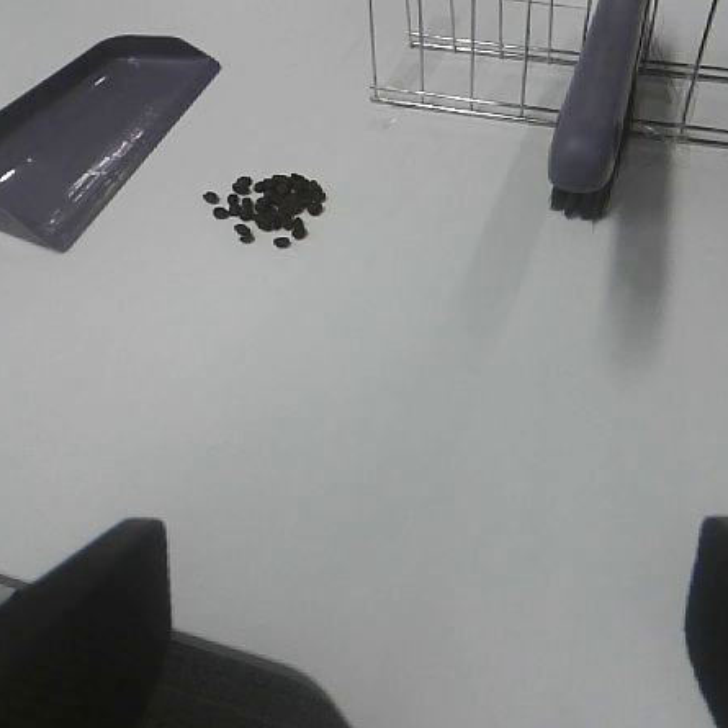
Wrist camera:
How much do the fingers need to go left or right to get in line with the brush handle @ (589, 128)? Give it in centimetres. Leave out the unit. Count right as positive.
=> 7
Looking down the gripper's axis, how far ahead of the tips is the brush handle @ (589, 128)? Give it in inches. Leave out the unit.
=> 10
